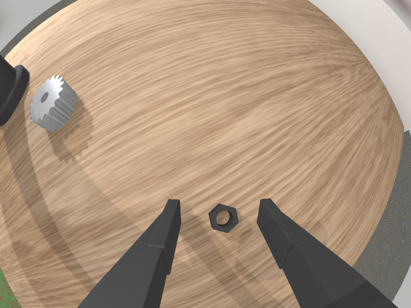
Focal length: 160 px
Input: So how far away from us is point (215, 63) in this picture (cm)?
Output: about 12.7 cm
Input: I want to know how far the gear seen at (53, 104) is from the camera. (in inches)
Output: about 3.1 in
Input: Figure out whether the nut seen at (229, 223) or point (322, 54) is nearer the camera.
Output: the nut seen at (229, 223)
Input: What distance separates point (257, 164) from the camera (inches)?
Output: about 4.3 in
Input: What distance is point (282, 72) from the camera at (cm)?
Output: about 13.5 cm
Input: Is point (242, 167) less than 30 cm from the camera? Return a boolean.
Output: true
